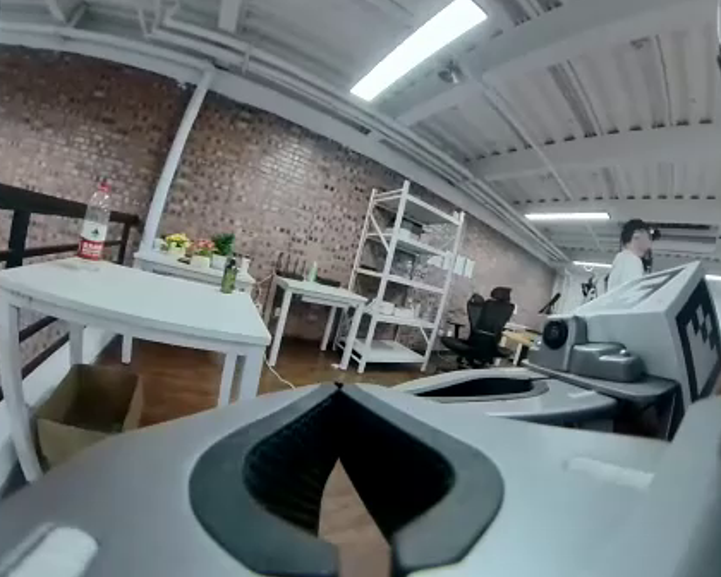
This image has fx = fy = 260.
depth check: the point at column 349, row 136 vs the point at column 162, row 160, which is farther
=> point at column 349, row 136
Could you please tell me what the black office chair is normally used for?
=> It is normally used for sitting on, usually while working at a desk.
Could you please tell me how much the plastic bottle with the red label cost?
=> The photo can't tell me its price.
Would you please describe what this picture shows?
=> It shows a wide-angle view past a gripper into a room with a brick wall, white tables, a white shelving unit, a cardboard box, potted flowers, a black office chair and a person in a dark cap.
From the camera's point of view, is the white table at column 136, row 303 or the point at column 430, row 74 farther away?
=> point at column 430, row 74
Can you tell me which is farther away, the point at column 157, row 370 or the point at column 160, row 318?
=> point at column 157, row 370
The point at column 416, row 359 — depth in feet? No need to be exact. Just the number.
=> 10
